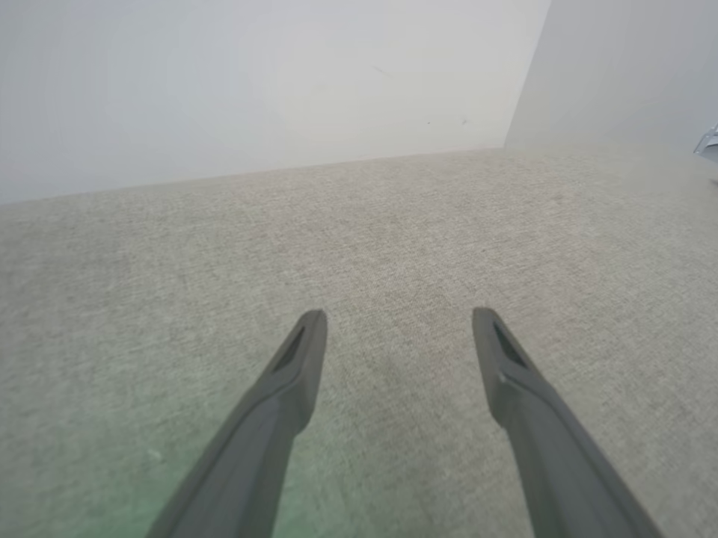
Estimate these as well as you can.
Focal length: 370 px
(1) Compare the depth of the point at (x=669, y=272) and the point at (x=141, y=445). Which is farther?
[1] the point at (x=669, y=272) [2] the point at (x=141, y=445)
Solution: 1
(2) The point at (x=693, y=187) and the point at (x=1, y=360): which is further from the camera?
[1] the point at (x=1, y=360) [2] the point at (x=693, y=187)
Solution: 2
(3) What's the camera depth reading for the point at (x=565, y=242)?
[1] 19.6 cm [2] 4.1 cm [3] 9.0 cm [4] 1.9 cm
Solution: 1
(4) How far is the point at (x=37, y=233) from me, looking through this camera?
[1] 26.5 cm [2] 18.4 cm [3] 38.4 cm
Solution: 2
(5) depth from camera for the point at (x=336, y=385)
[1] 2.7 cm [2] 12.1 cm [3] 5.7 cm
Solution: 2
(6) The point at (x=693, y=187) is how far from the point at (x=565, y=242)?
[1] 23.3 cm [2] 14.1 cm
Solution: 1
